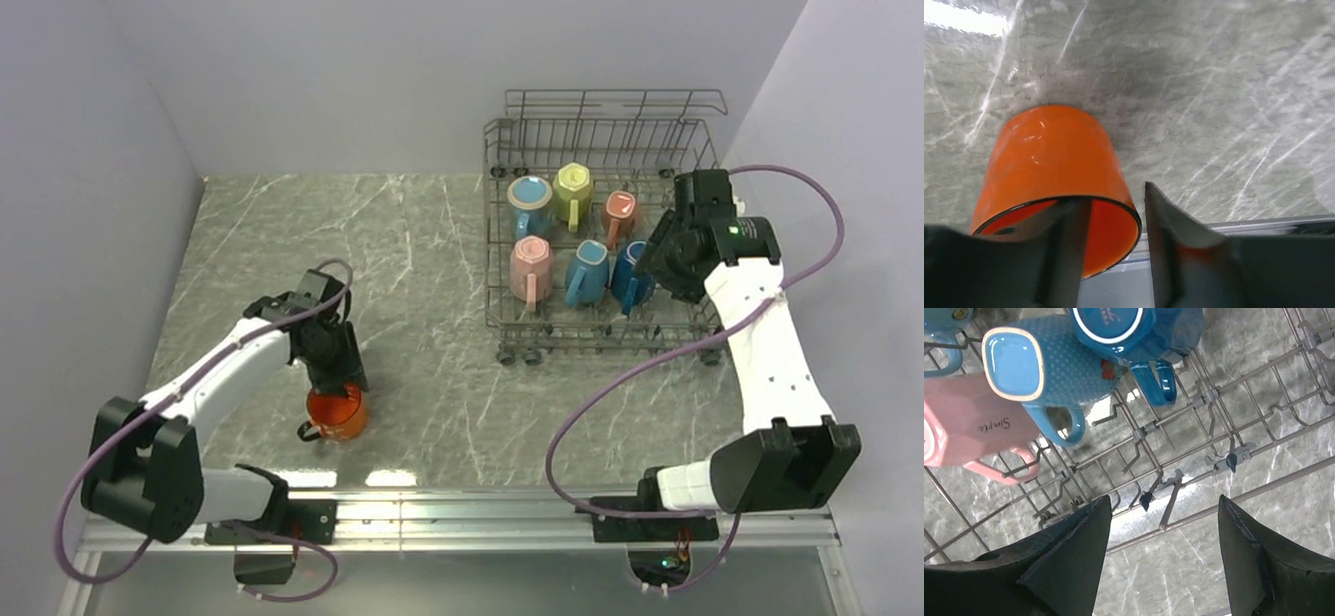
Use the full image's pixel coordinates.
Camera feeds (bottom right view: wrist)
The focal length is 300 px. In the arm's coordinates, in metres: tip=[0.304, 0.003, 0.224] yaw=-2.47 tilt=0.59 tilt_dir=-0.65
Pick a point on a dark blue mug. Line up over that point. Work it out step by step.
Dark blue mug: at (1110, 312)
Where the gripper would land: (1201, 427)
Offset right in the image: about -0.045 m
Offset up in the image: about 0.098 m
Image right, in the arm's axes = (cos(yaw), sin(yaw)) = (cos(-2.47), sin(-2.47)) = (-0.783, -0.622)
Image up, in the arm's axes = (-sin(yaw), cos(yaw)) = (0.622, -0.783)
Move = offset right * image right + offset up * image up = -0.045 * (-0.783, -0.622) + 0.098 * (0.622, -0.783) = (0.096, -0.049) m
New position = tip + move = (0.304, 0.003) + (0.096, -0.049) = (0.400, -0.046) m
Length of the move = sqrt(0.096^2 + (-0.049)^2) = 0.108 m
Lined up already (within 0.02 m)? 0.108 >= 0.02, so no
